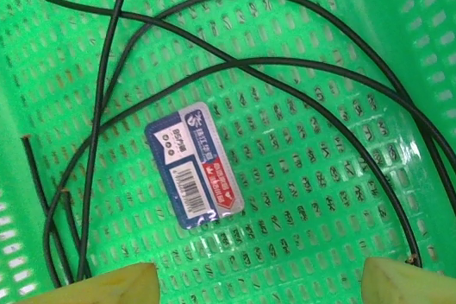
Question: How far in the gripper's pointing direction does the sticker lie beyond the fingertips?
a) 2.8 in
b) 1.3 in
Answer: a)

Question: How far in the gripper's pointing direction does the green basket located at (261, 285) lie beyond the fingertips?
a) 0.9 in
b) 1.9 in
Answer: b)

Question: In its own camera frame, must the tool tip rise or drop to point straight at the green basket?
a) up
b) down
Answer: b)

